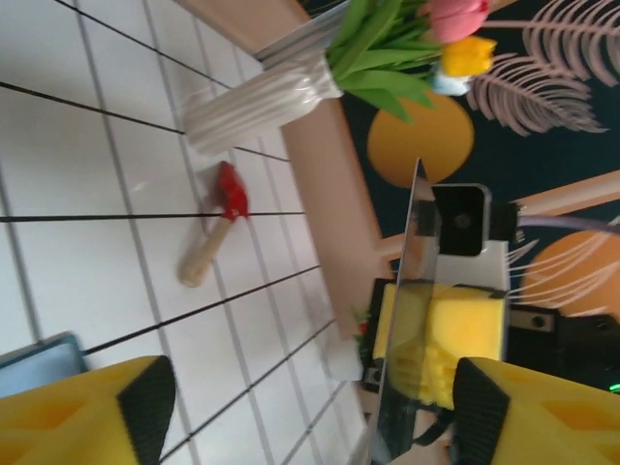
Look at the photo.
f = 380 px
measured depth of pixel x=466, y=331 (cm): 15
Euclidean pixel x=167, y=147–pixel x=522, y=412 (cm): 41
pixel x=152, y=168 vs pixel x=522, y=412 depth delta (cm): 32
farther from lens, pixel x=167, y=147 or pixel x=145, y=294: pixel x=167, y=147
spatial distance pixel x=145, y=294 to pixel x=466, y=331 (cm): 27
pixel x=487, y=428 distance from lens (cm): 8
pixel x=273, y=155 z-depth (cm): 66
distance between pixel x=273, y=155 and pixel x=487, y=428 (cm): 61
